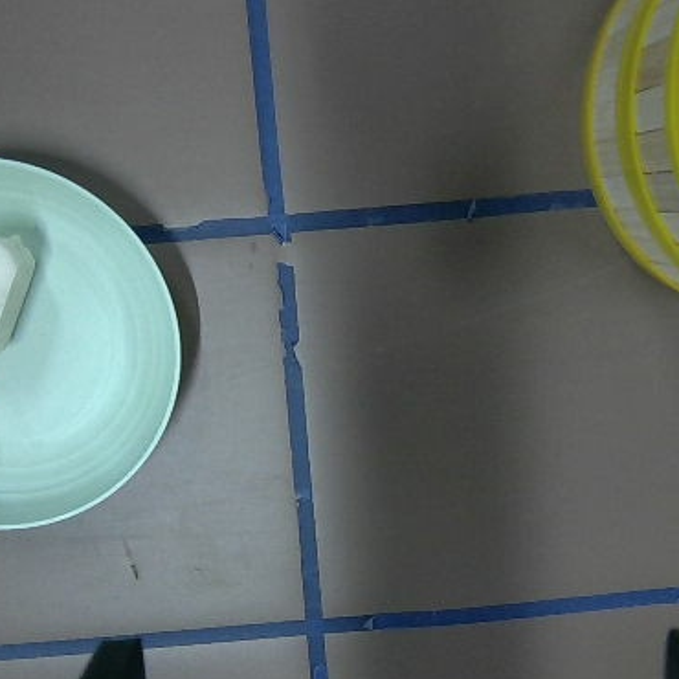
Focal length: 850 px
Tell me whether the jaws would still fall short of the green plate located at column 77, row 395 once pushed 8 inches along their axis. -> yep
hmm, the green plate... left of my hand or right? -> left
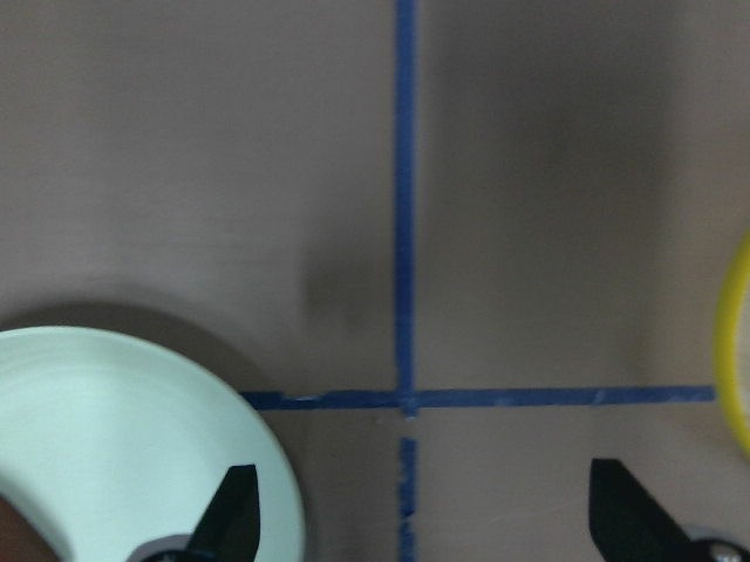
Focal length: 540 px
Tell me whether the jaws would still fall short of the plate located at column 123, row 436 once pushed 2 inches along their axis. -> yep
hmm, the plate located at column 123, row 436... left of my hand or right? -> left
